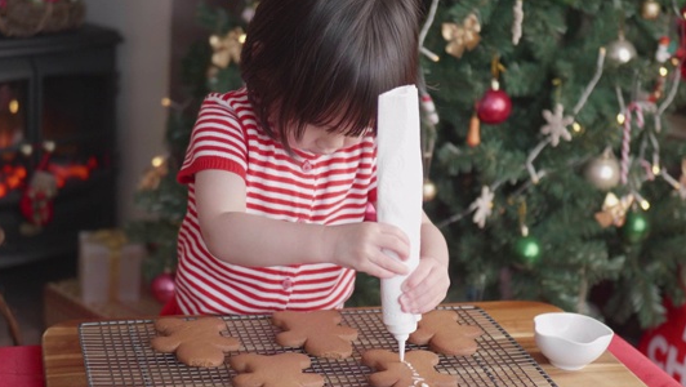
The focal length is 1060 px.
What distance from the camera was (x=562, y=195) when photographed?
2355 mm

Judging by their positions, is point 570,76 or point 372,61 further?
point 570,76

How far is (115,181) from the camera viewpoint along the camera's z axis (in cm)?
343

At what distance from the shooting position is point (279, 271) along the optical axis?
155cm

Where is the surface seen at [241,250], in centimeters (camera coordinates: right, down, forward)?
(-13, 7, 132)

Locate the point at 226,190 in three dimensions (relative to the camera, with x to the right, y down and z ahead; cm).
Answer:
(-15, 0, 139)

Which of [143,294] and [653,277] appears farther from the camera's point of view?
[143,294]

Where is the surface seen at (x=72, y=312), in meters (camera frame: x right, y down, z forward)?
(-0.76, 0.33, 2.95)

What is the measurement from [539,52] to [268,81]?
1083 millimetres

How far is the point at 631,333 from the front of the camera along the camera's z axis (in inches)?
111

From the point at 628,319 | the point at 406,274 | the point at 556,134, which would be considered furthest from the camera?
the point at 628,319

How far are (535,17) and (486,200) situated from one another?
15.8 inches

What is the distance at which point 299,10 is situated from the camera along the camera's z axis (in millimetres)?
1298

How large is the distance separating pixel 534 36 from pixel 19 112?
162cm

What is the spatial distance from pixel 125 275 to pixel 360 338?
1.72m

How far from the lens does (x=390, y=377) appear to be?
1.22 m

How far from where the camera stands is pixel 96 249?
116 inches

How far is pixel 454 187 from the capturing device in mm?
2502

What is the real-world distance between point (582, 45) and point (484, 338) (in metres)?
1.13

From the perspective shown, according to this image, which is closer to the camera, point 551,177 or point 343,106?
point 343,106

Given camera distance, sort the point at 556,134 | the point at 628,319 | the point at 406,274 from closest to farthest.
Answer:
the point at 406,274 → the point at 556,134 → the point at 628,319

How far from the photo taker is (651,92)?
247 cm

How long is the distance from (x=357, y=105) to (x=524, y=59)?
1192 mm
